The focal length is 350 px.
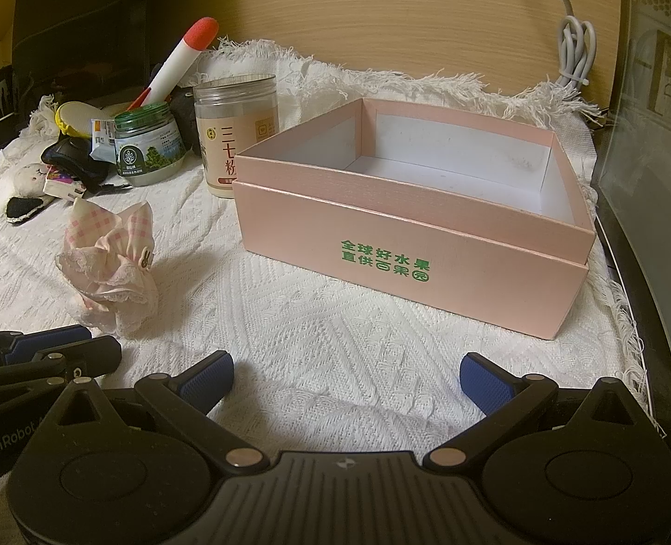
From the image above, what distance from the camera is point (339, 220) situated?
176 millimetres

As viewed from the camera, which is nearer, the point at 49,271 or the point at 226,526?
the point at 226,526

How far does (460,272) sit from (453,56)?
0.301 m

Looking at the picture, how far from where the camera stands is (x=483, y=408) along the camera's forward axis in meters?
0.110

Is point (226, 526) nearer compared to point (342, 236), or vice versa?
point (226, 526)

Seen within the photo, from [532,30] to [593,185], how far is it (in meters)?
0.181

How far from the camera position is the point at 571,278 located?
133 mm

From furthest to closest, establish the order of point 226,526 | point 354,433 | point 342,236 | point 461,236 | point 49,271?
point 49,271 → point 342,236 → point 461,236 → point 354,433 → point 226,526

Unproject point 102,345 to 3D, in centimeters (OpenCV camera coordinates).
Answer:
(-10.7, 3.3, 12.9)

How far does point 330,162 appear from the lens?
29.5 centimetres

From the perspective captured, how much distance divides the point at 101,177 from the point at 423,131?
37.2 cm

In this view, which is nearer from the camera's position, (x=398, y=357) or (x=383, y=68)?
(x=398, y=357)

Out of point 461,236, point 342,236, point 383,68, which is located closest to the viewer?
point 461,236

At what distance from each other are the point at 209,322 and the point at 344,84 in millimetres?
310

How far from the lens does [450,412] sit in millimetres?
133

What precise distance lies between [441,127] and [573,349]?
23.7cm

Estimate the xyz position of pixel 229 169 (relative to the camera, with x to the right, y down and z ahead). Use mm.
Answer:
(-90, -87, 274)

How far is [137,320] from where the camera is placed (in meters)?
0.158

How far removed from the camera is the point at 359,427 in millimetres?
130

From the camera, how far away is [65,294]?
0.193 m

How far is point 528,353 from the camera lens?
0.153 metres

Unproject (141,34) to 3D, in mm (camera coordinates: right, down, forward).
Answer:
(-253, -308, 314)
